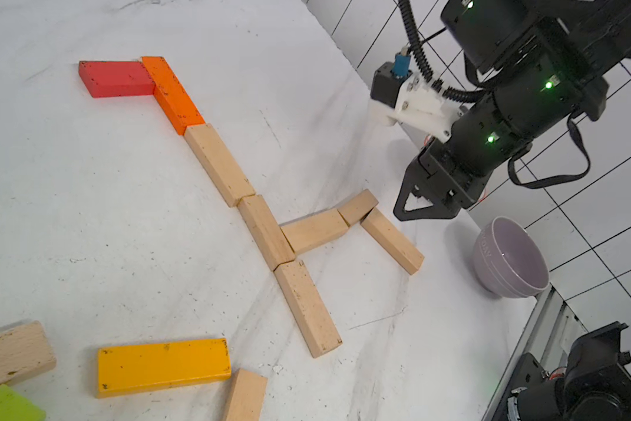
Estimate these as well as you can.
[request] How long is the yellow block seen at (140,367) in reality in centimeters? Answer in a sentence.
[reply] Judging from the image, the yellow block seen at (140,367) is about 8.9 cm long.
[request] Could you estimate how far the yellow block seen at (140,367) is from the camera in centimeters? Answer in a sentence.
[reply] The yellow block seen at (140,367) lies at roughly 27.3 cm from the camera.
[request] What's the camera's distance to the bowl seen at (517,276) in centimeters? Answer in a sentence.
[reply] The camera sees the bowl seen at (517,276) at a depth of 52.0 cm.
